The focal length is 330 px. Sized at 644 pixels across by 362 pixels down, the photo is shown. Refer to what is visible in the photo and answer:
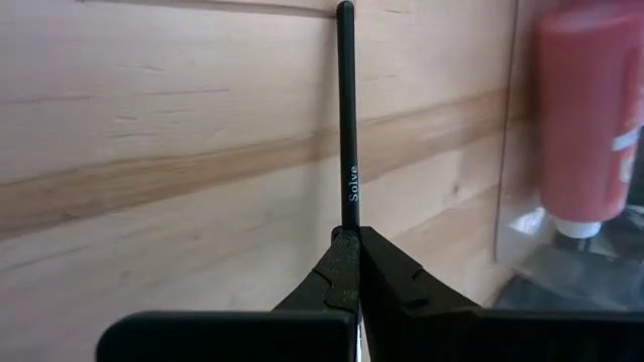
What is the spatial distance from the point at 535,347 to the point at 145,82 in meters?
0.083

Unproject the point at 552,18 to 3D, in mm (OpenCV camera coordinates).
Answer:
(120, -87, 169)

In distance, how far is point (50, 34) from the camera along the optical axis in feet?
0.198

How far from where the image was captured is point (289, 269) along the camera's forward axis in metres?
0.112

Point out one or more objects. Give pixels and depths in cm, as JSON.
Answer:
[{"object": "thin dark brush", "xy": [347, 121], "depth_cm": 10.5}, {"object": "red bottle", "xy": [589, 112], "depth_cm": 17.8}]

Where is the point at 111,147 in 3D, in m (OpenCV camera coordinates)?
(-0.047, -0.008, 0.070)

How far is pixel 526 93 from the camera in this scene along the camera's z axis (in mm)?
198

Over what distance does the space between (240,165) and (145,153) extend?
0.080 feet

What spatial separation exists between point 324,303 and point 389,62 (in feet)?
0.303

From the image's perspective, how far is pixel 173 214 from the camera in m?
0.083

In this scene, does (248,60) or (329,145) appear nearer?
(248,60)

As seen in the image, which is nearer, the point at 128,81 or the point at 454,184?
the point at 128,81

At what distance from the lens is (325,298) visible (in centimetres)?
6.2

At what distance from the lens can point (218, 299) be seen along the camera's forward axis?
0.097 m

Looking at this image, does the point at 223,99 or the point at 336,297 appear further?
the point at 223,99

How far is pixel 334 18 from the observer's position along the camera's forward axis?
0.327 feet

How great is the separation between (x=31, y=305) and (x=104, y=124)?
0.134 ft

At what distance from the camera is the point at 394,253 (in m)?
0.084
